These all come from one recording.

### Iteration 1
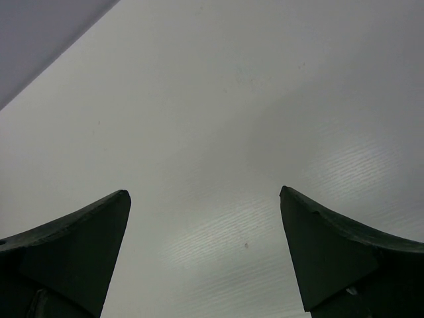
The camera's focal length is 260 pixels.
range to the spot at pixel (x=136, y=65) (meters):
0.419

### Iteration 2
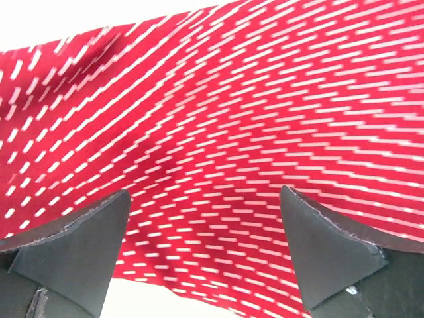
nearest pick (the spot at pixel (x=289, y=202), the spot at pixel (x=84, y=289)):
spot at pixel (x=84, y=289)
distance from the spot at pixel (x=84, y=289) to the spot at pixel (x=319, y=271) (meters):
0.087
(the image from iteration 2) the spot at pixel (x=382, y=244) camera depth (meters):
0.068

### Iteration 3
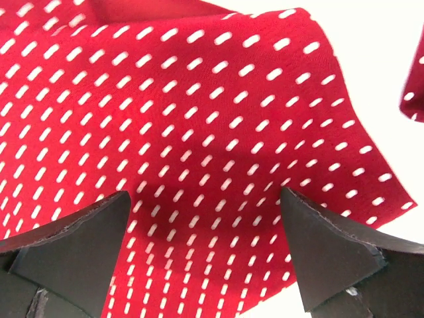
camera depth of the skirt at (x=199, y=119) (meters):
0.135

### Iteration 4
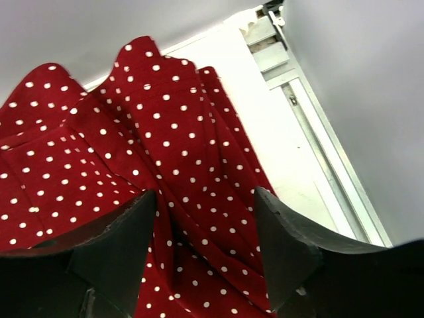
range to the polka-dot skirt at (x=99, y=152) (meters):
0.160
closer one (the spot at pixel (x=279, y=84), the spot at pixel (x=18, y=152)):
spot at pixel (x=18, y=152)
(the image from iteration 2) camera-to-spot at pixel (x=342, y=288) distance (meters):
0.077
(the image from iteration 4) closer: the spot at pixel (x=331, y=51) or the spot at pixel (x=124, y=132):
spot at pixel (x=124, y=132)
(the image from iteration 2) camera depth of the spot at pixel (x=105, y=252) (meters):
0.115
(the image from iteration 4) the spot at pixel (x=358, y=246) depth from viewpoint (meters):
0.067
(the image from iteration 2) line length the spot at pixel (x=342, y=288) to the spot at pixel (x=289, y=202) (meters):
0.055
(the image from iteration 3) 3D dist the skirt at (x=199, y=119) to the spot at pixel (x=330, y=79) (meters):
0.068
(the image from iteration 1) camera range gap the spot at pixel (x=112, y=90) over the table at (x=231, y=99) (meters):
0.100
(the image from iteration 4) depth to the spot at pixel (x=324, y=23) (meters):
0.208
